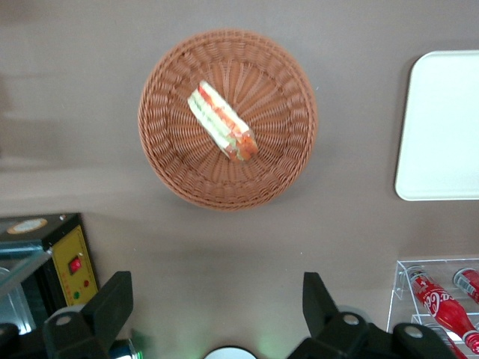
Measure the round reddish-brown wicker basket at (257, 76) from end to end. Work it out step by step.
Actual size ≈ 29.0 cm
Endpoints: (210, 31), (245, 208)
Size in the image = √((245 - 210)² + (208 - 31)²) = 180 px
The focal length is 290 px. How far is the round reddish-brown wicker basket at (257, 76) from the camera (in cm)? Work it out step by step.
Distance = focal length × actual size / size in the image = 290 × 29.0 / 180 = 46.7 cm
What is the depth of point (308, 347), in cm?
8.4
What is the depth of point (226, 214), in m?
0.580
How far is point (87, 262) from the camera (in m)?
0.584
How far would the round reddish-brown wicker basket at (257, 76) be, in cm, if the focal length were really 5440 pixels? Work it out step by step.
Distance = focal length × actual size / size in the image = 5440 × 29.0 / 180 = 876.4 cm
